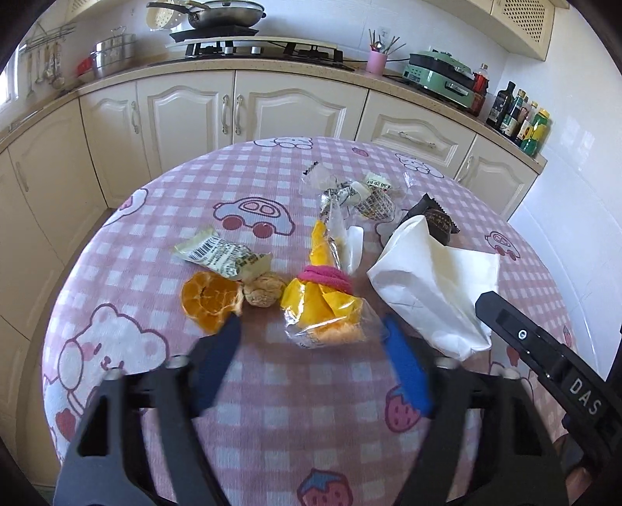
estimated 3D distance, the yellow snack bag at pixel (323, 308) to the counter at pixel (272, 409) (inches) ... 2.4
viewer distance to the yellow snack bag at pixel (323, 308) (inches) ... 4.6
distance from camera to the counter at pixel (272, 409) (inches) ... 4.1
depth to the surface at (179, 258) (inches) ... 6.0
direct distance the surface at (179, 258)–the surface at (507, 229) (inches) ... 16.3
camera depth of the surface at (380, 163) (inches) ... 11.8
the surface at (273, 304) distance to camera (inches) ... 5.7
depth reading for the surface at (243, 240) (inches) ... 6.9
